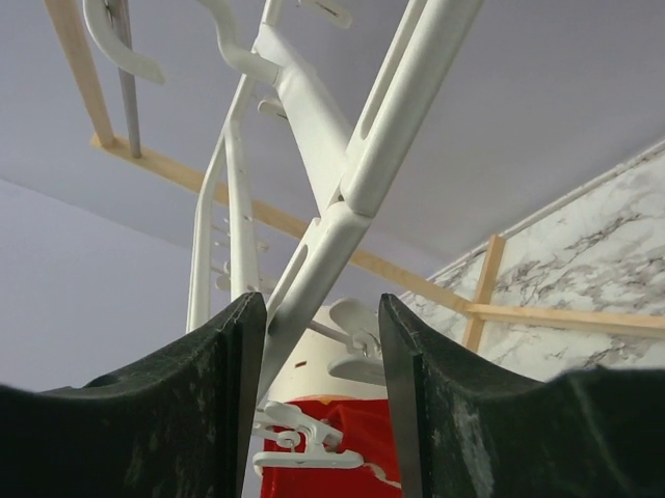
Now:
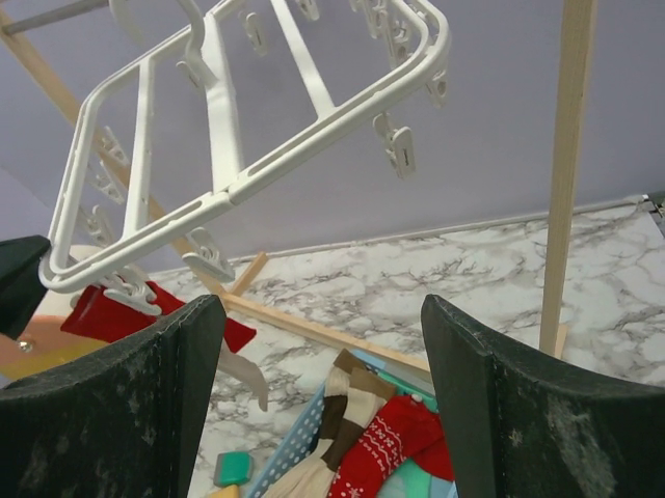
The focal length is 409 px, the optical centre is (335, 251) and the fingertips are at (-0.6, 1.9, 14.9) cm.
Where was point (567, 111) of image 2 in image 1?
out of view
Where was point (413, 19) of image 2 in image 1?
out of view
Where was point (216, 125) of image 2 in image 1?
[297, 117]
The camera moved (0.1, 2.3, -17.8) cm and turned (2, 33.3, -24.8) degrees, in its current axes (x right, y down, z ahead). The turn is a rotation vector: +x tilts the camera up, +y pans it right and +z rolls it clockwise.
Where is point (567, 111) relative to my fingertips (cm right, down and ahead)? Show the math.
In image 1: out of view, so can't triangulate
Depth by eye ≈ 21.4 cm
Right of the camera ≈ 12.3 cm
Down from the camera ≈ -7.5 cm
Offset = (right, down, depth) - fingertips = (12.3, -7.5, 21.4) - (-0.6, 1.9, 14.9) = (12.9, -9.4, 6.5) cm
If I closed now, would that point be between the fingertips? no
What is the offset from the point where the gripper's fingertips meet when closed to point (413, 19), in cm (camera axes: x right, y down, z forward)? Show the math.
In image 1: out of view, so can't triangulate
Depth by eye ≈ 27.4 cm
Right of the camera ≈ 5.3 cm
Down from the camera ≈ -15.8 cm
Offset = (right, down, depth) - fingertips = (5.3, -15.8, 27.4) - (-0.6, 1.9, 14.9) = (5.9, -17.7, 12.5) cm
If I closed now, would that point be between the fingertips? no
